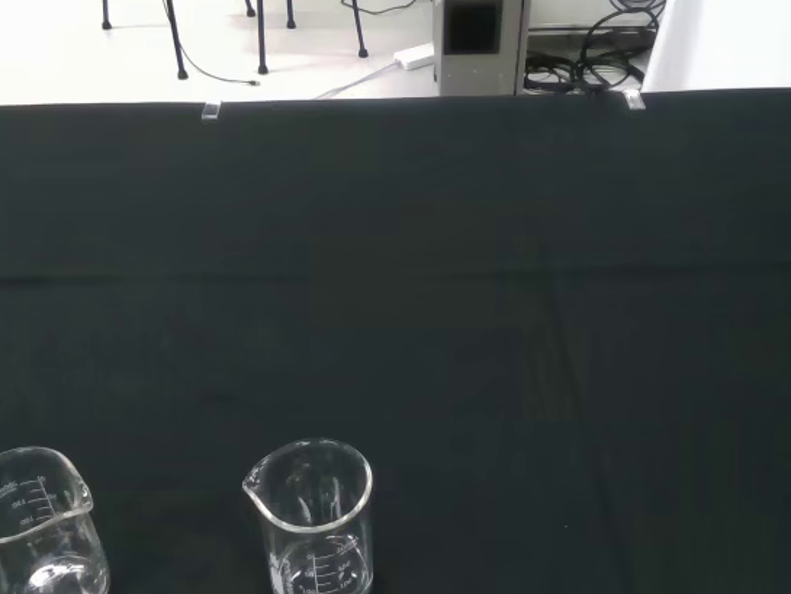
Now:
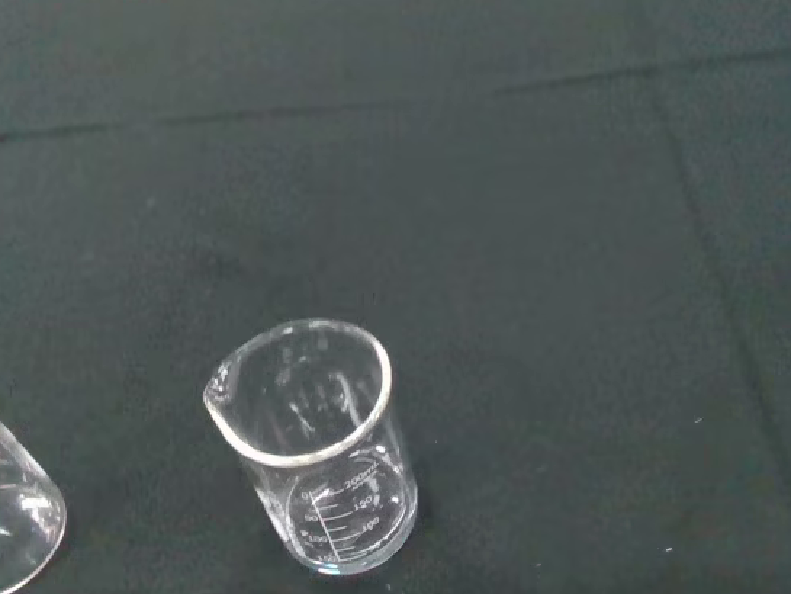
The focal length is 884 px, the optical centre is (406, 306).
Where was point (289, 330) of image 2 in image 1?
[303, 444]
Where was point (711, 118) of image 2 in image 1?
[585, 313]
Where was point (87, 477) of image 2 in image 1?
[125, 547]
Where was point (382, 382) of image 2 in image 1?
[365, 486]
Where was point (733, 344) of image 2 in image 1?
[592, 475]
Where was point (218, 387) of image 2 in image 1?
[252, 479]
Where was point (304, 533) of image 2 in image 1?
[299, 587]
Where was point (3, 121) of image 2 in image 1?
[40, 265]
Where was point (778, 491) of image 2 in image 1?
[616, 576]
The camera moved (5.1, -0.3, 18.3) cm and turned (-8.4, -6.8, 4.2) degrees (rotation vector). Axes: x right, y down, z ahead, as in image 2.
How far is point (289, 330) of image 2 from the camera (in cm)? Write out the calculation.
In image 1: (303, 444)
Lens distortion: small
Corrected for the turn = (303, 444) rotated by (8.4, 6.8, -4.2) degrees = (415, 316)
Shift in x = 415 − 289 = 126 px
Pixels from centre = 415 − 406 = 9 px
Depth = (focal length × move right − pixels from centre × move ahead) / shift = (884 × 5.1 − 9 × 18.3) / 126 = (4508.4 − 164.7) / 126 = 4343.7 / 126 = 34.5 cm
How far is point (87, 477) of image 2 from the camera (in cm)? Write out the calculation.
In image 1: (125, 547)
Lens distortion: small
Corrected for the turn = (125, 547) rotated by (8.4, 6.8, -4.2) degrees = (256, 422)
Shift in x = 256 − 87 = 169 px
Pixels from centre = 256 − 406 = -150 px
Depth = (focal length × move right − pixels from centre × move ahead) / shift = (884 × 5.1 − (-150) × 18.3) / 169 = (4508.4 − (-2745)) / 169 = 7253.4 / 169 = 42.9 cm
